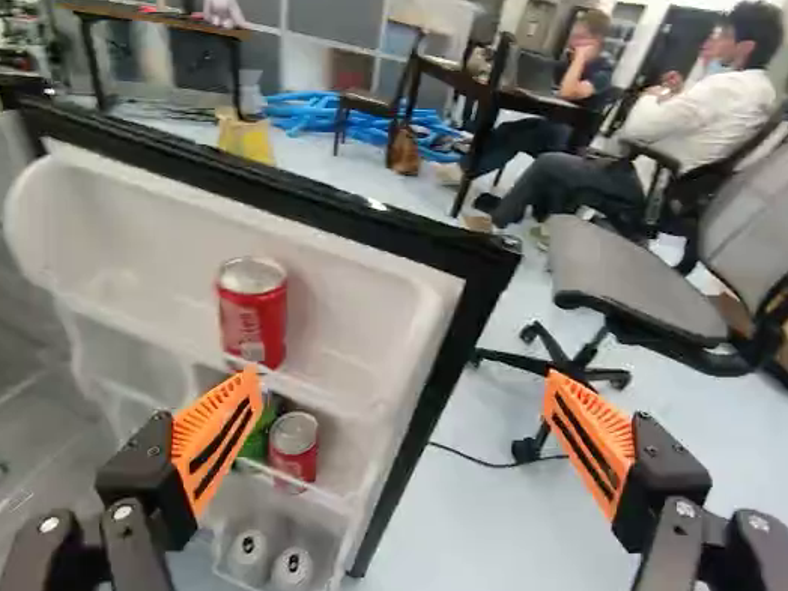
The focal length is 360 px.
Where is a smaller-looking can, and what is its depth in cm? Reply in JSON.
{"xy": [292, 442], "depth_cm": 41.1}
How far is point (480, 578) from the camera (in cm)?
80.9
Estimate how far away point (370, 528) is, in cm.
56.3
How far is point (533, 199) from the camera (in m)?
1.957
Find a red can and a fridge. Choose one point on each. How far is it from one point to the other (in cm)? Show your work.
Red can: pixel (253, 281), depth ~ 29.3 cm
Fridge: pixel (125, 214), depth ~ 33.9 cm
Difference in the image plane ~ 15.9 cm
Depth difference = 33.9 - 29.3 = 4.6 cm
Straight-line distance = sqrt(difference in the image plane**2 + depth difference**2) = sqrt(15.9**2 + 4.6**2) = 16.6 cm
